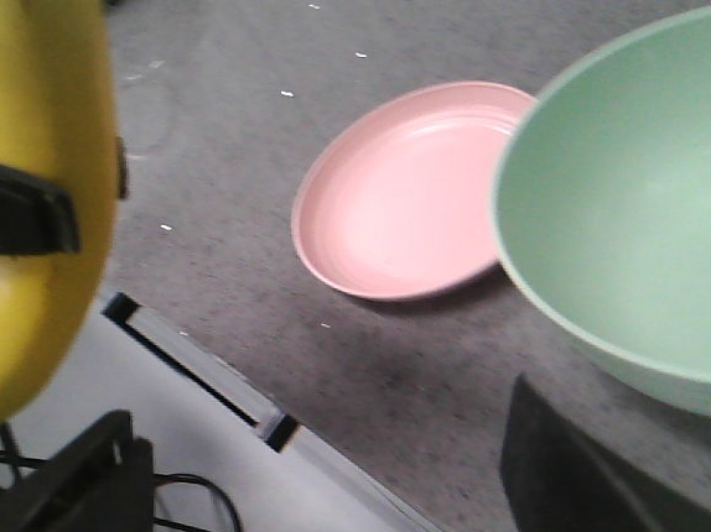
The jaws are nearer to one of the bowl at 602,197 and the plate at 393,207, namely the bowl.
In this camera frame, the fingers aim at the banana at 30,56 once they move up.
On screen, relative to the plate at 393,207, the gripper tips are lower.
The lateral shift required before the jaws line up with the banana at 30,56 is 7.7 cm to the left.
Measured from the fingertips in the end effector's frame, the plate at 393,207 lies 5.7 cm to the right, 3.7 cm down and 35.5 cm forward.
